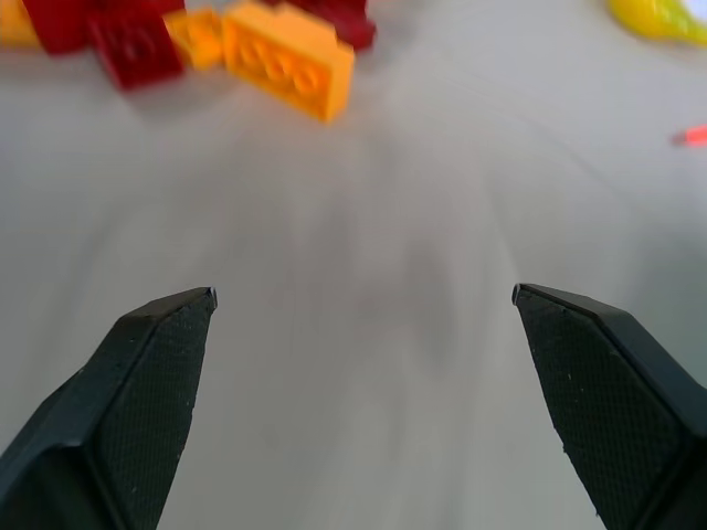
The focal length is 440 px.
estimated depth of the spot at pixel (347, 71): 205 mm
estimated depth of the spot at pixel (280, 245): 178 mm
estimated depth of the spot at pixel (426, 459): 146 mm
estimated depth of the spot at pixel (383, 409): 153 mm
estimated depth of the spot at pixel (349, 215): 194 mm
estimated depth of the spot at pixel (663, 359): 65 mm
